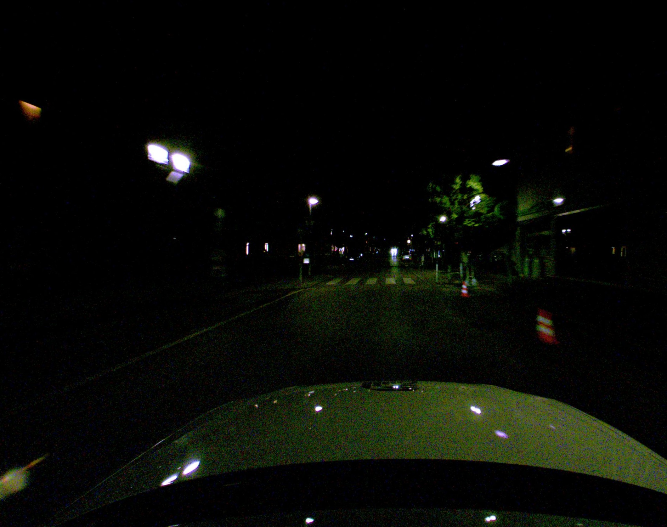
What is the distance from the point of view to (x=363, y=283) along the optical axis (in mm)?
17638

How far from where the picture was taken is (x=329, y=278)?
21.1 meters

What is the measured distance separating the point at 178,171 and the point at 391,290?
27.6 feet

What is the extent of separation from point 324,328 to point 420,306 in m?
3.50

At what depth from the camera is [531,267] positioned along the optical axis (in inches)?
703

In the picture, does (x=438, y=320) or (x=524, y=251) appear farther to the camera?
(x=524, y=251)

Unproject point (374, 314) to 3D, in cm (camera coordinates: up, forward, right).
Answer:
(-128, 873, 103)

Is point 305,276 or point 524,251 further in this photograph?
point 305,276

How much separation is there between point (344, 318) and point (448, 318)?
2.48 metres

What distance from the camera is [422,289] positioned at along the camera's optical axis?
13782 mm

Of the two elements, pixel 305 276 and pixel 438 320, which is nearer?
pixel 438 320

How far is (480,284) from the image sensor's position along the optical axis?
14.6 meters

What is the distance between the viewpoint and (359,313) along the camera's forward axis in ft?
29.4

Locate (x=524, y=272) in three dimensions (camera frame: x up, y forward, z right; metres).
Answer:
(-0.55, 17.79, 10.49)

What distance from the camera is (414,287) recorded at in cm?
1473

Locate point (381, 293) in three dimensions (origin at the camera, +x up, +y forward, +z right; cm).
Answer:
(-110, 1281, 178)

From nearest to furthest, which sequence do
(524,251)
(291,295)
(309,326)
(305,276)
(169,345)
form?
(169,345) < (309,326) < (291,295) < (524,251) < (305,276)

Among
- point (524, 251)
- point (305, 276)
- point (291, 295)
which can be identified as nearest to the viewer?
point (291, 295)

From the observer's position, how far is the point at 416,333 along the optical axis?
650 centimetres

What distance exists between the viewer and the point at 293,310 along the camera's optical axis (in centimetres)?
976

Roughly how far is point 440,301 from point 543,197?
9.05 meters

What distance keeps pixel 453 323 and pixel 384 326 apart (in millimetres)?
1511

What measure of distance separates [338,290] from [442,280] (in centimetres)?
650
